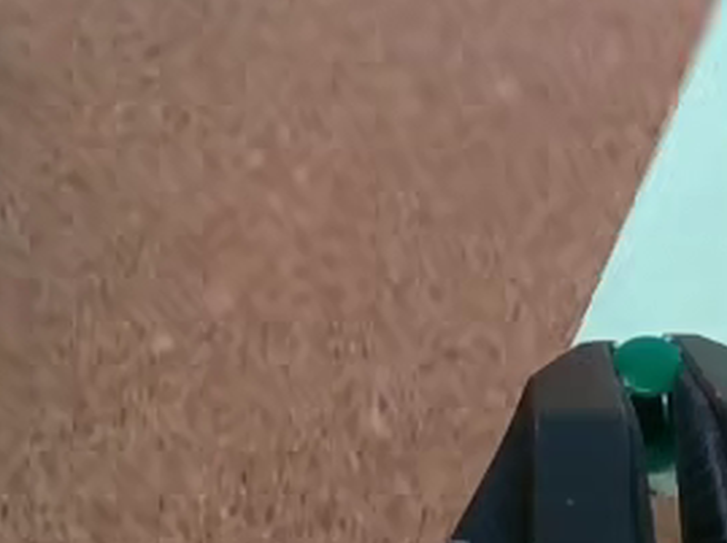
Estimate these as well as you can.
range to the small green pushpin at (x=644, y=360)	9.6cm
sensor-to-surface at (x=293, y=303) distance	17.3cm
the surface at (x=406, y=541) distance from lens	14.2cm
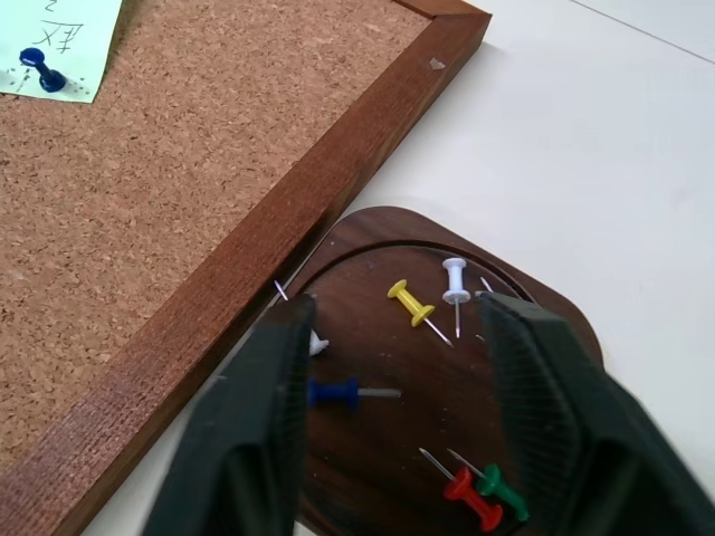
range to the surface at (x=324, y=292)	12.9cm
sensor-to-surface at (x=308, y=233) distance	13.5cm
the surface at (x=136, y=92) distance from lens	15.1cm
